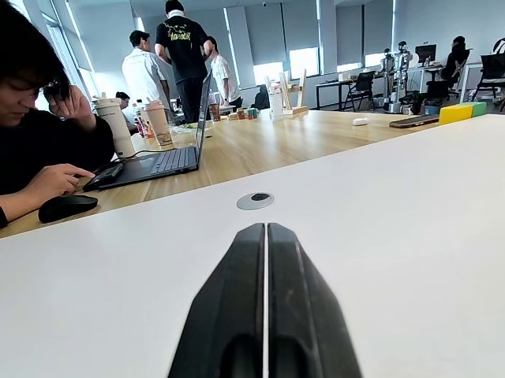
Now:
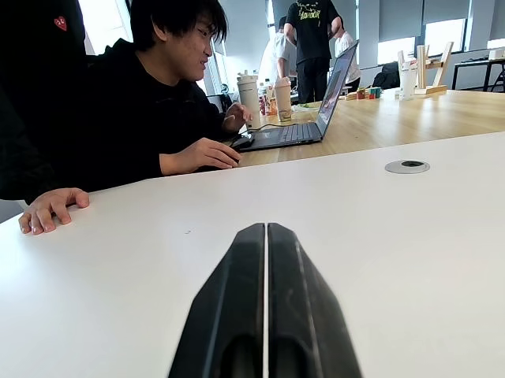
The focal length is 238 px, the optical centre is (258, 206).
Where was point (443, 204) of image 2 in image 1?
hidden
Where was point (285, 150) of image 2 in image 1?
[157, 183]
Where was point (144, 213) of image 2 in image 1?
out of view
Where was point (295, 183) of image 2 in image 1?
[155, 235]
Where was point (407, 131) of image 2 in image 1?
[276, 154]
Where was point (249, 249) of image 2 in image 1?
on the gripper
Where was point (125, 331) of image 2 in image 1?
out of view
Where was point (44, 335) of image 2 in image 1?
out of view
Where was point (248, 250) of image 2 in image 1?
on the gripper
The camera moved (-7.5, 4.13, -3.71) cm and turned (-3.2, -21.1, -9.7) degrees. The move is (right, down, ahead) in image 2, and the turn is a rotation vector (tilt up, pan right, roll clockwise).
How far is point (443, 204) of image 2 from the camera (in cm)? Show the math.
Match in image 1: hidden, so can't triangulate
Depth ≈ 26.2 cm
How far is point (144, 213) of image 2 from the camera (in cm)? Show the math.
Match in image 1: out of view, so can't triangulate
Depth ≈ 38.0 cm
